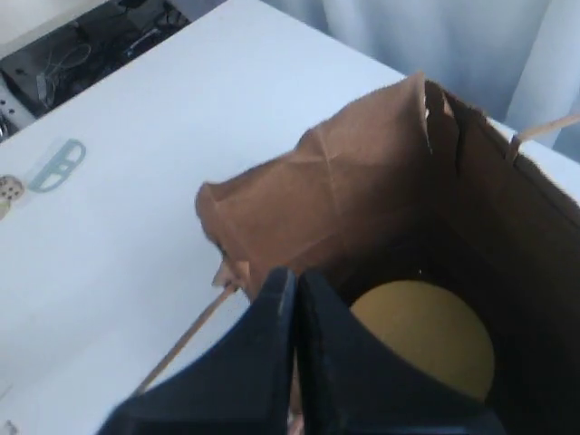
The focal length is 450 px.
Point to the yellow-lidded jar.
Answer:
[426, 338]

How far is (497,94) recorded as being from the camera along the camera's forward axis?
2.169 ft

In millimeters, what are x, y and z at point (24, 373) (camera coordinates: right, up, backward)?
(-292, -192, -498)

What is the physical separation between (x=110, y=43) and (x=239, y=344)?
9.257ft

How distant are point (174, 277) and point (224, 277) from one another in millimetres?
338

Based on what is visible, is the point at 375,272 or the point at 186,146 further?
the point at 186,146

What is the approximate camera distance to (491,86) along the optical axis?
660 millimetres

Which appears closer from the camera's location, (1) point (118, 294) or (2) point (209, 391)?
(2) point (209, 391)

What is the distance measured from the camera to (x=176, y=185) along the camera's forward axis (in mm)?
614

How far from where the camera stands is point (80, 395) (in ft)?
1.544

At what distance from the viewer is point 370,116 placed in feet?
0.876

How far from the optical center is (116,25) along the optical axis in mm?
2644

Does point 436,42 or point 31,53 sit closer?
point 436,42

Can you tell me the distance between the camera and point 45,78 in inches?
98.90

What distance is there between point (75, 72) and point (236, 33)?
6.694 feet

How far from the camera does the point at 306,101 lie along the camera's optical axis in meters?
0.656

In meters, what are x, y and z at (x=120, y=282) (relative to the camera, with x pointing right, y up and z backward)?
(-0.203, -0.099, -0.541)

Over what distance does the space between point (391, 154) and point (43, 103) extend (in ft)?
8.272
